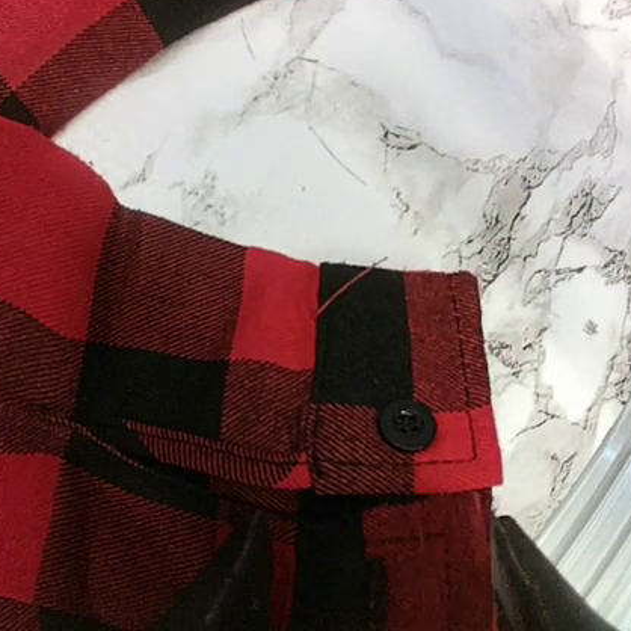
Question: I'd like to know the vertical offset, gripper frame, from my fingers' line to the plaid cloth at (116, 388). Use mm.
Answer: Up: 23 mm

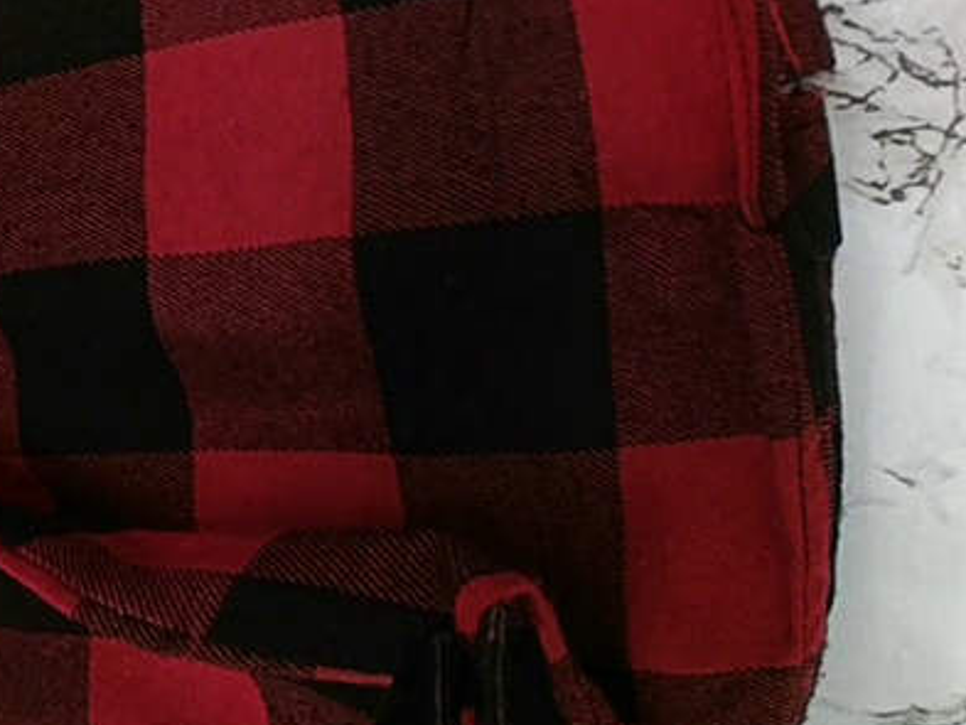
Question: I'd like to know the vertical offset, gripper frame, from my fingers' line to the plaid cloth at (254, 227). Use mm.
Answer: Up: 28 mm

